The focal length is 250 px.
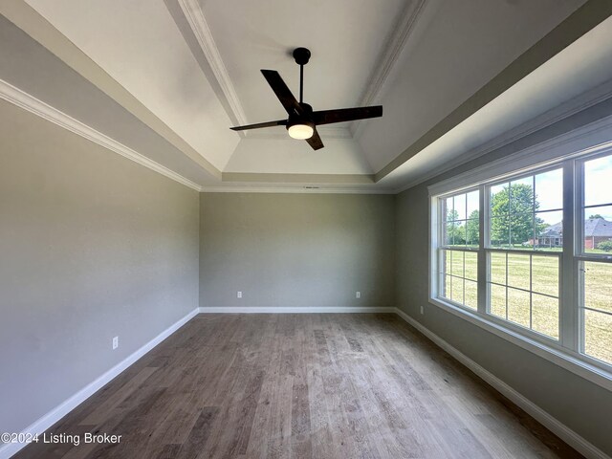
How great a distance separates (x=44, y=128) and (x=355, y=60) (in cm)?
265

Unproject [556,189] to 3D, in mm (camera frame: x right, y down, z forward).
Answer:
(2028, -322, 2020)

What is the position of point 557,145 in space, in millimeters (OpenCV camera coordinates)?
(1935, -645, 1919)

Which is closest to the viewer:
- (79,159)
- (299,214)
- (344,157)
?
(79,159)

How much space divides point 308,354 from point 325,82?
10.6 feet

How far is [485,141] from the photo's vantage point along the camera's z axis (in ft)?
8.21

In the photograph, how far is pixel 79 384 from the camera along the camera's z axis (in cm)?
222

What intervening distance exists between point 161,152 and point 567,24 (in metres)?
3.41

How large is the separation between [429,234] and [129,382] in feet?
13.6

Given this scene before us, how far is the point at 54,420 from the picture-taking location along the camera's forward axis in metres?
1.97

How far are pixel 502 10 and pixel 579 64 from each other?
52 centimetres

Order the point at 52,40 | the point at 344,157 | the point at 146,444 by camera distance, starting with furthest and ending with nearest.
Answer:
the point at 344,157 > the point at 146,444 > the point at 52,40

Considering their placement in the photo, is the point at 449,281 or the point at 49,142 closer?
the point at 49,142

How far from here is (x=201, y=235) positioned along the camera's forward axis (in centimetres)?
487

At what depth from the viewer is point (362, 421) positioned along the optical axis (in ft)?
6.62

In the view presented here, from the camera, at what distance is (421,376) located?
105 inches

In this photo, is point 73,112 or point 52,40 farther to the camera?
point 73,112

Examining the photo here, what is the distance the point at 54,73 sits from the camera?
1494 mm

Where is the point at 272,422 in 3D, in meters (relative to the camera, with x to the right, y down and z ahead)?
(-0.27, 1.55, 2.00)

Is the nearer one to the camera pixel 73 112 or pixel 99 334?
pixel 73 112

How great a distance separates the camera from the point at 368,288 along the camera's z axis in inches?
196

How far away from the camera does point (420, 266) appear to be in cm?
405

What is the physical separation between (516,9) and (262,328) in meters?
4.32
